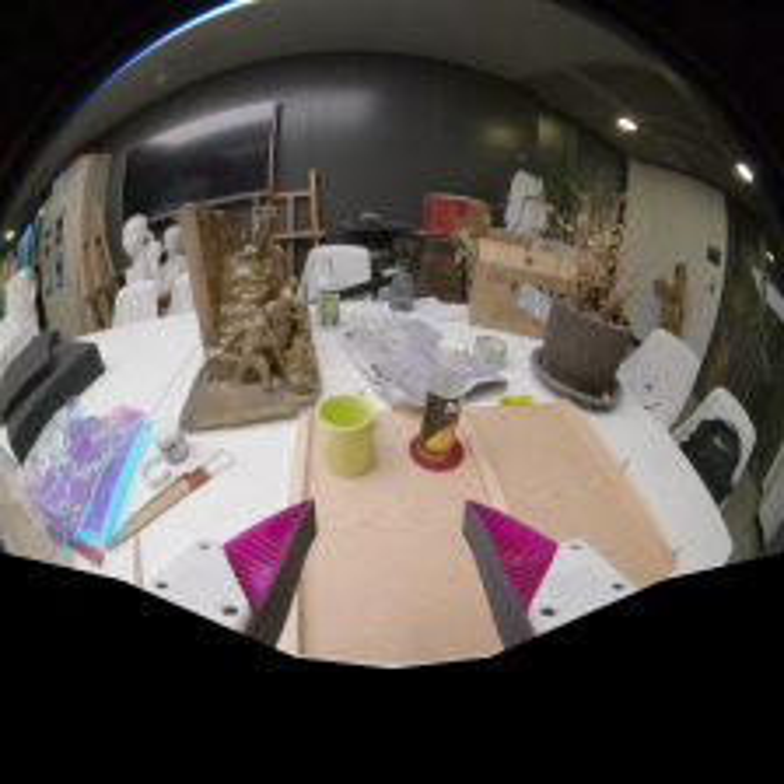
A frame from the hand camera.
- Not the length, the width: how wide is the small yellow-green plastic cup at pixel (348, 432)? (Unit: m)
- roughly 0.068m
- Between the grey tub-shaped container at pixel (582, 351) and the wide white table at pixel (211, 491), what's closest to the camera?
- the wide white table
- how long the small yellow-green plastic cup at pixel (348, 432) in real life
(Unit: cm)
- roughly 11.4cm
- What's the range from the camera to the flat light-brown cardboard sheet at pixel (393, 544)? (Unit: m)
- roughly 0.343m
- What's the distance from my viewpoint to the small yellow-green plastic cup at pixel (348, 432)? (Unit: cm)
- roughly 37.4cm
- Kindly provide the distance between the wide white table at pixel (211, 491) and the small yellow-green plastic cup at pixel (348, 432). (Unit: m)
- roughly 0.234m
